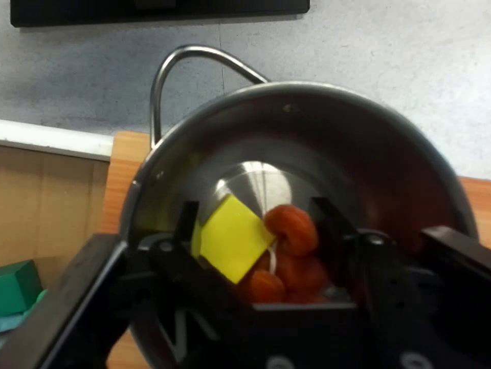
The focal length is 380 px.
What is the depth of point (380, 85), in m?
0.777
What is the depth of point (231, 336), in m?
0.084
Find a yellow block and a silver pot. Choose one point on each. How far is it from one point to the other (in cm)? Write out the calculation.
Yellow block: at (237, 237), depth ≈ 18.1 cm
Silver pot: at (289, 141), depth ≈ 17.8 cm
Gap across the image ≈ 5.2 cm
Depth gap = 18.1 - 17.8 = 0.3 cm
Total distance = √(gap across the image² + depth gap²) = √(5.2² + 0.3²) = 5.2 cm
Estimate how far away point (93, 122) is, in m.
0.797
